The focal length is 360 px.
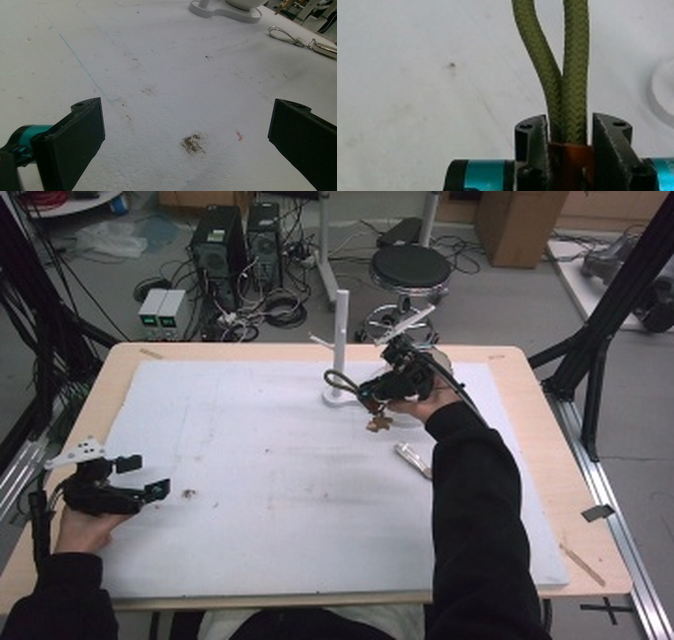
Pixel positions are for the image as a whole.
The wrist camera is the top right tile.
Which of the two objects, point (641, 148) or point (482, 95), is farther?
point (482, 95)

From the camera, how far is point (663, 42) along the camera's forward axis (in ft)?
0.942

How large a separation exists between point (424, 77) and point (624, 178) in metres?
0.258

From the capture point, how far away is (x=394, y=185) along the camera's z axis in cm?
26.9

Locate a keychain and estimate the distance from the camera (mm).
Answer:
[563,92], 101 mm

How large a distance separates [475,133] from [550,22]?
11.7cm

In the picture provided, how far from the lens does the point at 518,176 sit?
0.246 ft

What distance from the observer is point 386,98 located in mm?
308

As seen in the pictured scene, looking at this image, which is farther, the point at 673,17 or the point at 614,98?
the point at 673,17

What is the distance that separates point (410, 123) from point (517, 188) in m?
0.230

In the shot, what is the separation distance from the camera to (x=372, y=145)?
289 millimetres

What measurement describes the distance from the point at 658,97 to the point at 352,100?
24.5cm

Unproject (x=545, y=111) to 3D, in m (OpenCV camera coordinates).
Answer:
(0.031, 0.013, 0.276)

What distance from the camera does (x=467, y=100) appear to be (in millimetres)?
293

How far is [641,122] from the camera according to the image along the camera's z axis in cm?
25.8

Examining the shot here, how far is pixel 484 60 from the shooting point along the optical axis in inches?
12.18

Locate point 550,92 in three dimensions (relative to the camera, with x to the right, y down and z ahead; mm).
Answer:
(14, -1, 108)

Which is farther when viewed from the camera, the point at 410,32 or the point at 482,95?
the point at 410,32
